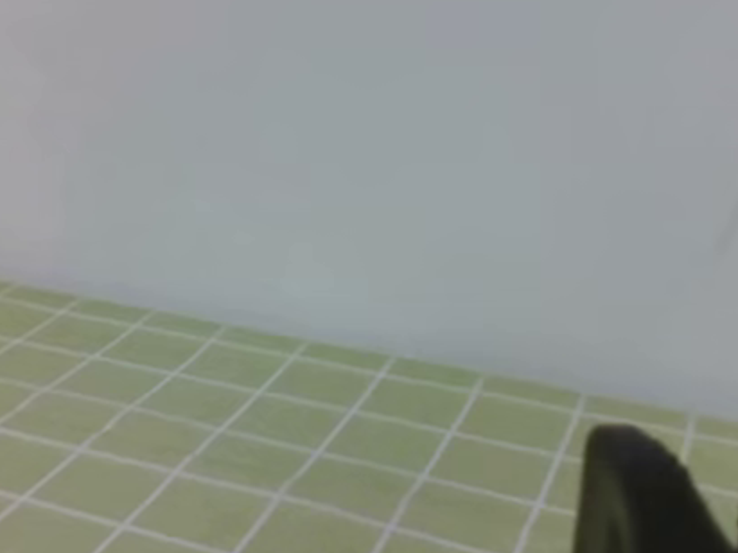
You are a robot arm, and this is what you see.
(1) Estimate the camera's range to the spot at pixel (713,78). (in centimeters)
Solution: About 46.8 cm
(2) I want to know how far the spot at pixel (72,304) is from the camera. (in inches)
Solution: About 23.7 in
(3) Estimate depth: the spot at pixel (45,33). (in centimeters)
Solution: About 56.8 cm
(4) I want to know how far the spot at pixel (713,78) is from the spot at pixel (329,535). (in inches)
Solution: About 9.7 in
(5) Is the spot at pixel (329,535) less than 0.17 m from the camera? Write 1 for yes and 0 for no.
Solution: 0
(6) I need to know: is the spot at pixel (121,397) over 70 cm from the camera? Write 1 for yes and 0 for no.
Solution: 0
